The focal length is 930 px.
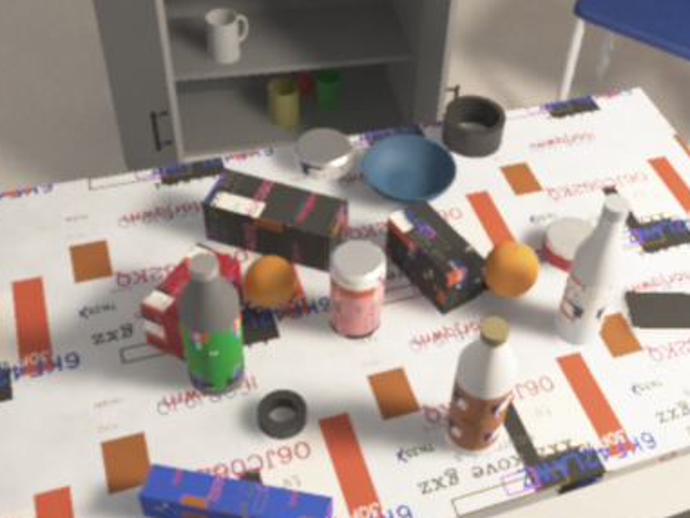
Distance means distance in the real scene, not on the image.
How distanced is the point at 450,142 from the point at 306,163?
0.229 meters

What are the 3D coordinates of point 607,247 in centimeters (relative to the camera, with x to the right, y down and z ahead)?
(30.6, -1.4, 106.6)

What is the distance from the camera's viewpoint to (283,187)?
1.268 m

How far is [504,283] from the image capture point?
1.198 m

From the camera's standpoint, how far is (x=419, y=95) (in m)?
2.485

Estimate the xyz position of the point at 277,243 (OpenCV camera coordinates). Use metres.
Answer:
(-0.087, -0.020, 1.252)

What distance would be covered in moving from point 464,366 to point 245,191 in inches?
17.04

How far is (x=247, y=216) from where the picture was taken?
4.048 feet

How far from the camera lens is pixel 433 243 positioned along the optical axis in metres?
1.200

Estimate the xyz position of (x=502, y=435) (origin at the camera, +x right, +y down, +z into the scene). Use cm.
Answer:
(18.7, 21.0, 109.5)

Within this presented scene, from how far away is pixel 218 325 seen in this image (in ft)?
3.386

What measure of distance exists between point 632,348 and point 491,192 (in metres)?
0.328

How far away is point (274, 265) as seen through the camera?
46.79 inches

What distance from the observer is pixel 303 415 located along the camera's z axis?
108.9 cm

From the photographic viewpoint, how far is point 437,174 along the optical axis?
4.538 ft
